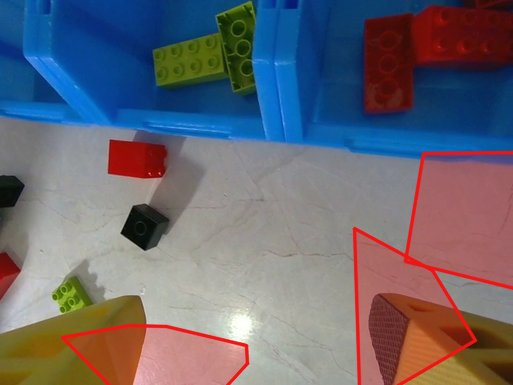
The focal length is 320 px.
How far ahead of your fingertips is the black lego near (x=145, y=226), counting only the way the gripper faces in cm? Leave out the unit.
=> 17.8
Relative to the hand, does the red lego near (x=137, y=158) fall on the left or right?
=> left
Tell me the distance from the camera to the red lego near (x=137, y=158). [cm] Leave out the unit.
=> 27.6
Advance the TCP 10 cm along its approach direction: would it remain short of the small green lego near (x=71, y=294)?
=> Yep.
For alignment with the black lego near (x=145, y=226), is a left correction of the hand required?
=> Yep.
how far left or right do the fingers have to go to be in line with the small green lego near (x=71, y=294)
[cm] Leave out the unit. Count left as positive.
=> +19.7
